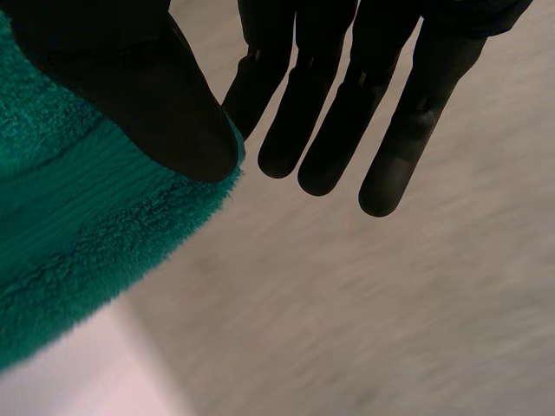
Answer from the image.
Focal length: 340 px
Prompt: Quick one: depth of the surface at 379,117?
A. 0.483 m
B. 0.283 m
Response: A.

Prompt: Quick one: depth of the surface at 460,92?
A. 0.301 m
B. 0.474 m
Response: B.

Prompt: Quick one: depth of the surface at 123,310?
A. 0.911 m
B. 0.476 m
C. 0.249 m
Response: B.

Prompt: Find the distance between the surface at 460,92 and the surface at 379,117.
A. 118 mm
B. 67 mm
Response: A.

